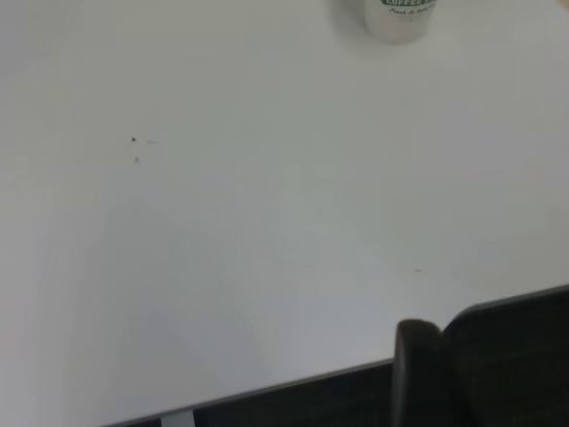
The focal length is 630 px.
how far away is the surface at (418,305) from the camera in this shot
Give it in inches.
=> roughly 19.4 in
Let me check the distance from the surface at (559,350) to the surface at (418,305). Give it in inches.
=> roughly 43.7 in
In this picture, how far from the camera is the surface at (183,402) in inches?
=> roughly 18.2 in
Is the surface at (567,410) further away from the camera than the surface at (554,196)? Return a boolean.
=> true
Can you tell how far the surface at (489,413) is from the camera in inches?
=> roughly 54.6 in
Going by depth from the camera, is the surface at (230,300) the nearer one relative to the surface at (559,350)? Return a boolean.
=> true
